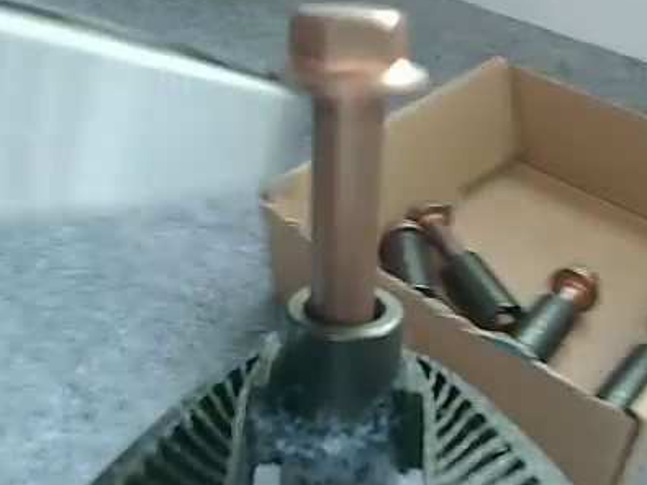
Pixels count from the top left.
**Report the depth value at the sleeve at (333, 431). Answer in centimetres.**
10.6 centimetres.

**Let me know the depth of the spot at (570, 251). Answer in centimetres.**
31.3 centimetres.

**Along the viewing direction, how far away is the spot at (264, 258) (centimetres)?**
32.0 centimetres.

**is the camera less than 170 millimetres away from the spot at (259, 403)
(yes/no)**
Yes.

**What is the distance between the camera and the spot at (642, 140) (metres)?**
0.311 metres.

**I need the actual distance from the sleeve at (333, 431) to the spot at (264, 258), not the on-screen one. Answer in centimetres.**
21.6 centimetres.

